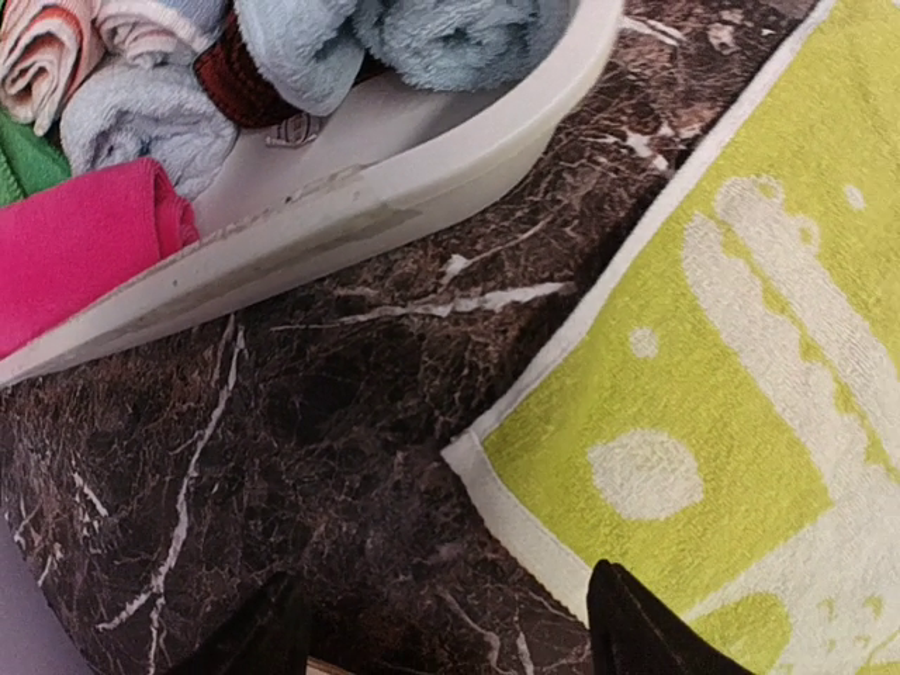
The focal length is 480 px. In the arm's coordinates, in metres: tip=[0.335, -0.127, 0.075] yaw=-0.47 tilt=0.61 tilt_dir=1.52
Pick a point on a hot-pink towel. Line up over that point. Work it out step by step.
Hot-pink towel: pixel (86, 235)
Spot straight below the gripper: (498, 525)
Offset right in the image ≈ -0.129 m
Offset up in the image ≈ 0.098 m
Image right, in the arm's axes = (cos(yaw), sin(yaw)) = (cos(-0.47), sin(-0.47)) = (0.892, -0.453)
Image up, in the arm's axes = (-sin(yaw), cos(yaw)) = (0.453, 0.892)
Move = offset right × image right + offset up × image up = -0.129 × (0.892, -0.453) + 0.098 × (0.453, 0.892) = (-0.071, 0.146) m
Target = tip + move = (0.335, -0.127) + (-0.071, 0.146) = (0.264, 0.019) m
Length of the move = √((-0.071)² + 0.146²) = 0.162 m
Lined up to begin with (within 0.02 m)? 0.162 ≥ 0.02, so no
